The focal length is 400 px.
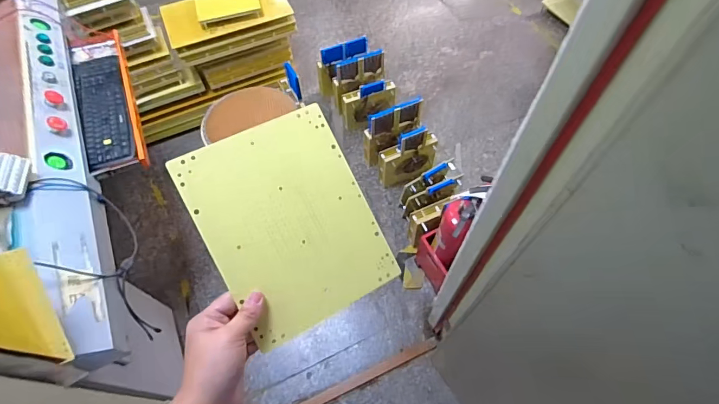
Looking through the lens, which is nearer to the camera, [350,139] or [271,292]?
[271,292]

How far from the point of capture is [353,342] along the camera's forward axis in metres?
1.504

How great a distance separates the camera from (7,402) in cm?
46.7

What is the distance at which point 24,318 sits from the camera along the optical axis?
604 mm

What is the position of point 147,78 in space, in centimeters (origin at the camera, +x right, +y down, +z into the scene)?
(-91.4, -53.1, 173.0)

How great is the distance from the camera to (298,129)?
50.2cm

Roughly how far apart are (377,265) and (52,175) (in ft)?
2.613

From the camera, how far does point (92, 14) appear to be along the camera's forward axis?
1.447m

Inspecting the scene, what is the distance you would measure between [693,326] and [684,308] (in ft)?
0.059

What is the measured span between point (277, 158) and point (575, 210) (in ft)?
1.167

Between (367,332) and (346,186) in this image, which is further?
(367,332)

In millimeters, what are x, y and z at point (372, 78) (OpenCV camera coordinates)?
(66, -612, 1984)

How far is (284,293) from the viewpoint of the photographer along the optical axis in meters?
0.478

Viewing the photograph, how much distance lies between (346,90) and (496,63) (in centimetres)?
108.4

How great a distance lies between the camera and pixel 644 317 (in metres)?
0.424

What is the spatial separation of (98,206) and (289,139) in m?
0.674

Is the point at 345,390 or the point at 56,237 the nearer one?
the point at 56,237

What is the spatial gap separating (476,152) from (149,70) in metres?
1.529

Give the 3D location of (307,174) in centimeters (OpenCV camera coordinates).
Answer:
(-6.5, -3.4, 49.9)

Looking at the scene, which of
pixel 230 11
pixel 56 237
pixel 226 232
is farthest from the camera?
pixel 230 11

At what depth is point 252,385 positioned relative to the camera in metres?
1.396

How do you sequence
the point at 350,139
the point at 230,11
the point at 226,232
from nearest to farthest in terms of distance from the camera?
the point at 226,232 → the point at 230,11 → the point at 350,139

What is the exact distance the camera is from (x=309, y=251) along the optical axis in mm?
489
